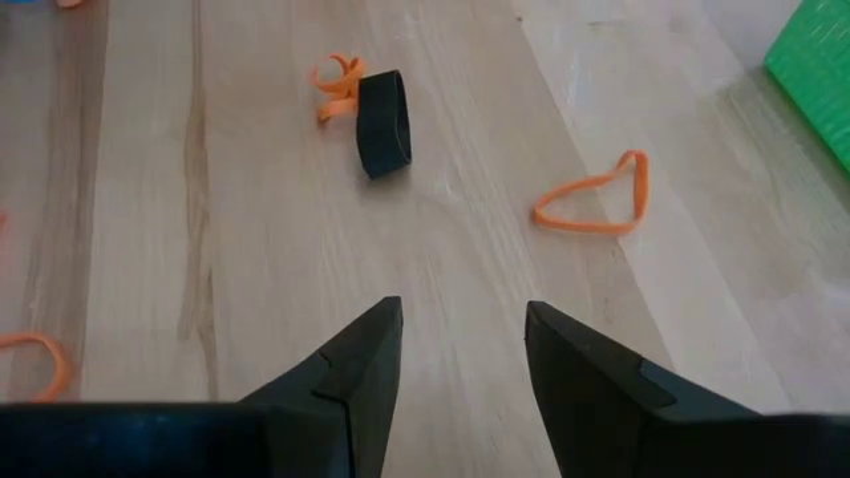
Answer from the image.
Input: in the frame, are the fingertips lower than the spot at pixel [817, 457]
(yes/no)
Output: no
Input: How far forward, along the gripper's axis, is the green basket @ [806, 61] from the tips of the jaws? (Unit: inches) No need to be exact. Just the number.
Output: 7
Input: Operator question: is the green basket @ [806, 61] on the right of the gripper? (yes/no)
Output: yes
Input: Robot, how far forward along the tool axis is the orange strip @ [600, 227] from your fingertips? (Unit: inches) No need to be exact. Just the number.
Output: 4
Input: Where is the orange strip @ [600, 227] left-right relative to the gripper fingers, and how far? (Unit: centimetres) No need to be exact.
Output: right 7
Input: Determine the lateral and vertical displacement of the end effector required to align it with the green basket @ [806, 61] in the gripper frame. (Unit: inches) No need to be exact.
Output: right 8, then up 3
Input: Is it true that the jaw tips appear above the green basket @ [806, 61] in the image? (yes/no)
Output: no
